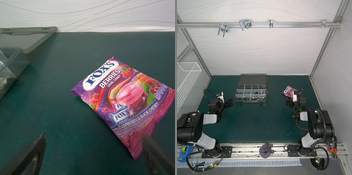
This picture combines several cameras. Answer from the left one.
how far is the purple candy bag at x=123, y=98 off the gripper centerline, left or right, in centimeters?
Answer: Right: 5.2 centimeters.
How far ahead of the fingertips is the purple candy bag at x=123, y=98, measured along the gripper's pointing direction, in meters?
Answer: 0.075 meters.
